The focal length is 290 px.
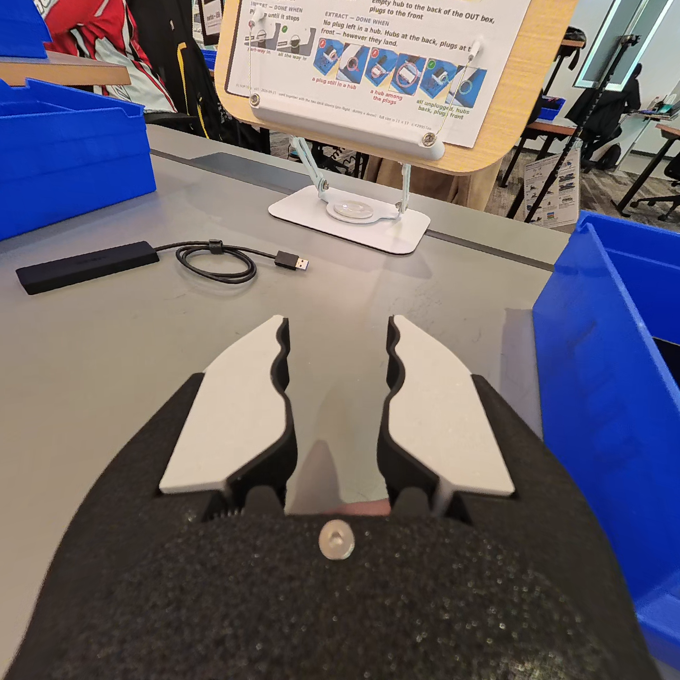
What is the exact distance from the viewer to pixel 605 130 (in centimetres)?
365.5

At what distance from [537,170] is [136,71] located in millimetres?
2153

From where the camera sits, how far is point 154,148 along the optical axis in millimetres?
584

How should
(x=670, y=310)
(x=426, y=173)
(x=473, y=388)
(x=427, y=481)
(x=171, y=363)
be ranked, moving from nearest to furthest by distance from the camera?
(x=427, y=481) → (x=473, y=388) → (x=171, y=363) → (x=670, y=310) → (x=426, y=173)

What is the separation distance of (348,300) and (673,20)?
7.059 m

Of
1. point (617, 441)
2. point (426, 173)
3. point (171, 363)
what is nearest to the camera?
point (617, 441)

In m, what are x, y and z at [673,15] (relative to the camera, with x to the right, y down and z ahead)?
(4.403, -4.289, 3.806)

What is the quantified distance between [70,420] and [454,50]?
429 mm

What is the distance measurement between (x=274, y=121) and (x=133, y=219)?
21.6 centimetres

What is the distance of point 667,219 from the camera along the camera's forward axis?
3094 millimetres

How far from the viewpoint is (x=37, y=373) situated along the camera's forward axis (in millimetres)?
200

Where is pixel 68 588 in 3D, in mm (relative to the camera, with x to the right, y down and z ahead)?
(-44, 40, 47)

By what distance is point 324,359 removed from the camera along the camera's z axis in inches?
9.41

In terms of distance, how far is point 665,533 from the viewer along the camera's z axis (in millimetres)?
96

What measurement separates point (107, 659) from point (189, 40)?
5.561 ft

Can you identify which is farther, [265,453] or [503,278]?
[503,278]

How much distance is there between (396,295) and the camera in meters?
0.316

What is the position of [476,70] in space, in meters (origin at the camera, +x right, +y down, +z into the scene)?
(0.127, -0.248, 0.266)

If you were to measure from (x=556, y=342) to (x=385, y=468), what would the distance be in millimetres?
228

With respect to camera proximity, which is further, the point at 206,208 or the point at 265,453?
the point at 206,208

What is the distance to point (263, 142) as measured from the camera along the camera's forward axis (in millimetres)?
2615

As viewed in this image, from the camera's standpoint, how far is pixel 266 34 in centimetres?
31.0

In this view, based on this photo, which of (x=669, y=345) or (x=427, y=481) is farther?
(x=669, y=345)
